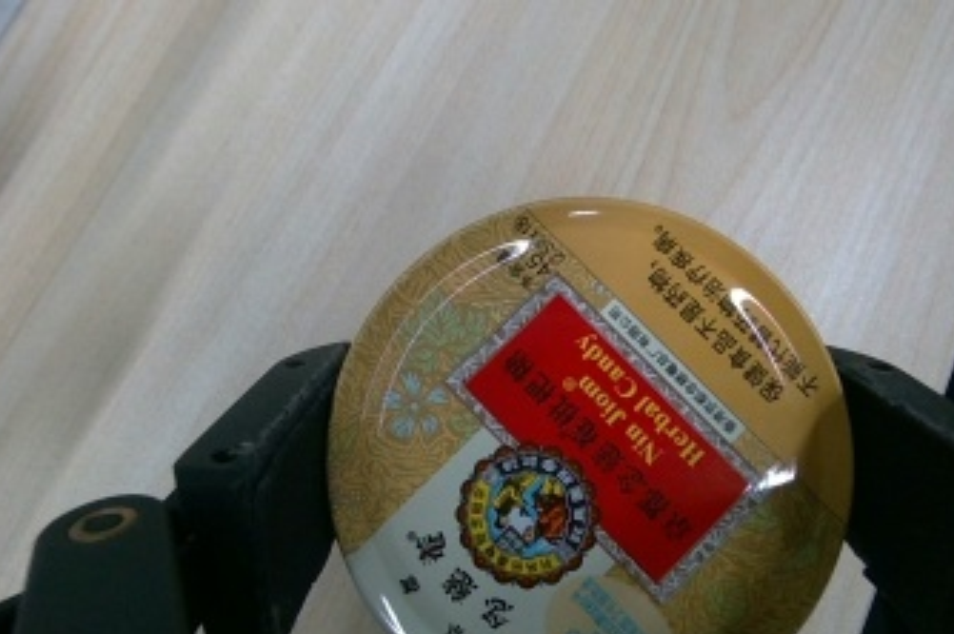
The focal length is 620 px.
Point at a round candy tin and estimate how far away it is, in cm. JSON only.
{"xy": [592, 435], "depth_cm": 7.8}
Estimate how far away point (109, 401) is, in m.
0.132
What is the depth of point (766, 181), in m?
0.147
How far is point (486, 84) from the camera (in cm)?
14.6
